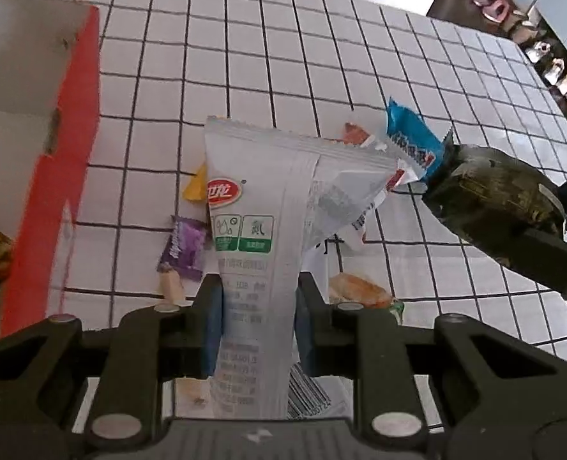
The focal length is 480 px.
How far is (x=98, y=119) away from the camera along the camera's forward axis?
312 millimetres

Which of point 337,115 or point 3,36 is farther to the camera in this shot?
point 337,115

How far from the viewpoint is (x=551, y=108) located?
0.521 m

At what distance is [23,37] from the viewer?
0.246 metres

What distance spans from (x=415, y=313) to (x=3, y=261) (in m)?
0.259

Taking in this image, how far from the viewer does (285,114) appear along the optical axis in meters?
0.378

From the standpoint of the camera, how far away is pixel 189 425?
0.064m

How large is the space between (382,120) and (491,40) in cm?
28.3

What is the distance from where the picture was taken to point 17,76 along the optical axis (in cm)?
27.1

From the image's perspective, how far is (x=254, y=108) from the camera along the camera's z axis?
371 mm

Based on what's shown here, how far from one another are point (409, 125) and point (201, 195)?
165 mm

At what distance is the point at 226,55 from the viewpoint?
39.3 cm

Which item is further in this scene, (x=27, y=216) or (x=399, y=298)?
(x=399, y=298)

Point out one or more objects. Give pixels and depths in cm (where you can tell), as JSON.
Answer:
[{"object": "blue wrapper", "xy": [413, 142], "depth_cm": 35.0}, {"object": "white snack pouch", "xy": [257, 206]}, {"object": "red box", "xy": [71, 155]}]

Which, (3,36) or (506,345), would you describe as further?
(3,36)

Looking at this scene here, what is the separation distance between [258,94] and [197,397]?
24.3cm

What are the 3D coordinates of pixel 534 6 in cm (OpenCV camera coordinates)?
(136.5, -114.5, 209.8)

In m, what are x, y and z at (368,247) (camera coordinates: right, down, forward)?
(0.060, 0.013, 0.338)
